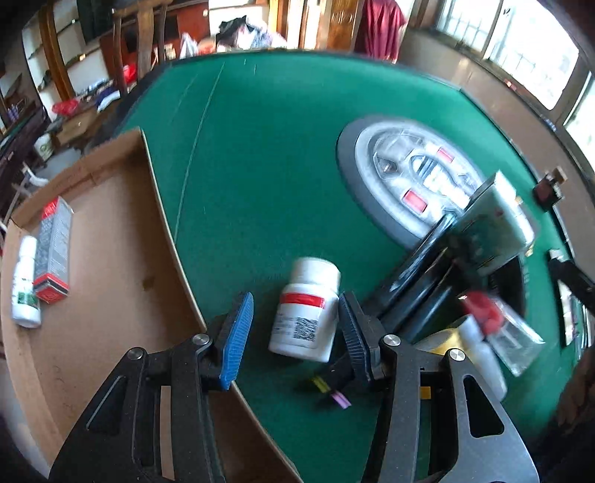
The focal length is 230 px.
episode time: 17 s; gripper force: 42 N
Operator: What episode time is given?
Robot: 17 s
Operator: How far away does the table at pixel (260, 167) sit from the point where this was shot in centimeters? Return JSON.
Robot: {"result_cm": 20.1}
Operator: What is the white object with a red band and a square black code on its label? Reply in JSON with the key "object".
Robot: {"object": "bottle"}
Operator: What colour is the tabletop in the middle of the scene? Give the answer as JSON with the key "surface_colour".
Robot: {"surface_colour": "green"}
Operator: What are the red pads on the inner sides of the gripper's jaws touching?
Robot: The pads are blue, not red, and don't appear to be touching anything.
